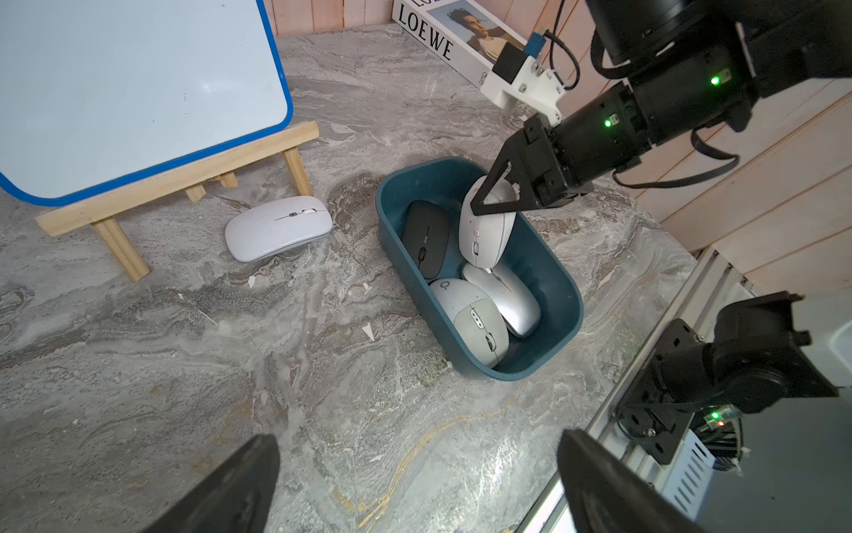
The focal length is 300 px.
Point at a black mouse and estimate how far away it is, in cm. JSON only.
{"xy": [427, 223], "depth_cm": 36.9}
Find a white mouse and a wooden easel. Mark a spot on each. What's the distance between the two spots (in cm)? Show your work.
White mouse: at (285, 223), depth: about 31.9 cm
Wooden easel: at (96, 212), depth: about 22.1 cm
Difference across the image: about 9.7 cm
Depth difference = 31.9 - 22.1 = 9.8 cm
Total distance = sqrt(difference across the image^2 + depth difference^2) = sqrt(9.7^2 + 9.8^2) = 13.8 cm
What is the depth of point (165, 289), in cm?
28.6
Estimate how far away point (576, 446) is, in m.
0.084
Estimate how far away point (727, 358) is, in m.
0.285
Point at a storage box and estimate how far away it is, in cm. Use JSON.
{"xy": [439, 182], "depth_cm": 39.0}
